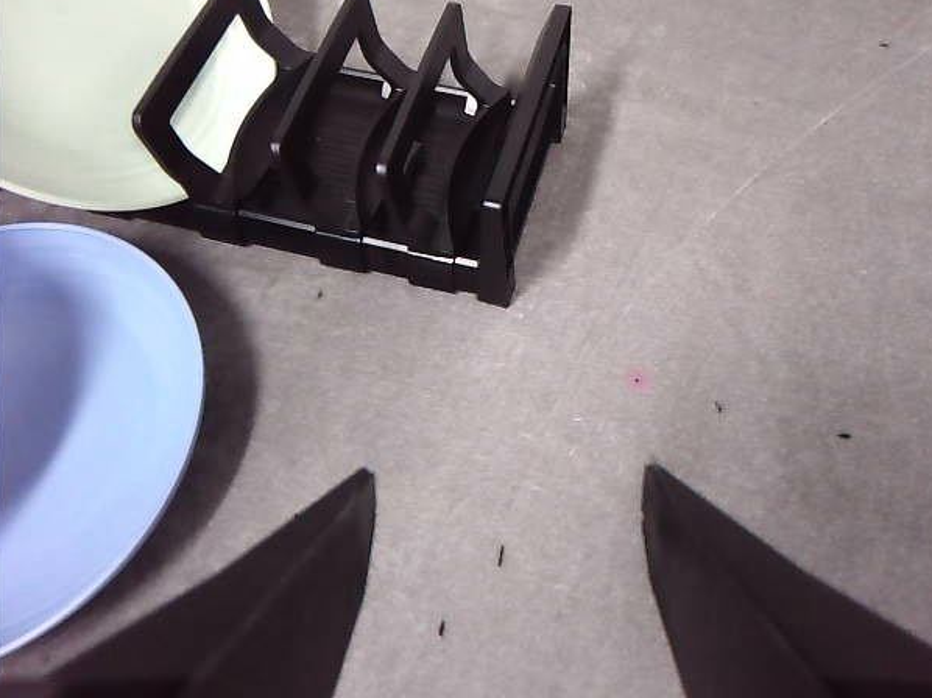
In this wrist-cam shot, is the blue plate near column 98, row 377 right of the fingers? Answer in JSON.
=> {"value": false}
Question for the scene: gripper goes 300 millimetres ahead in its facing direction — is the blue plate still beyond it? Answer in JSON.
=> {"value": false}
